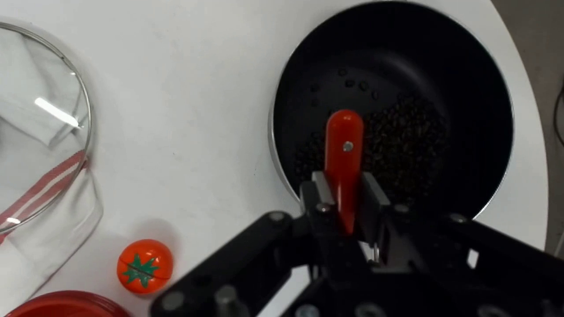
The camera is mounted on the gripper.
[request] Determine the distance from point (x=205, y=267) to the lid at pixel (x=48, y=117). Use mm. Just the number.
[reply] 364
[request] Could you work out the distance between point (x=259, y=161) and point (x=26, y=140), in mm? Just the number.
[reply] 258
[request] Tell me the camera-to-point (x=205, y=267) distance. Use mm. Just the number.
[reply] 96
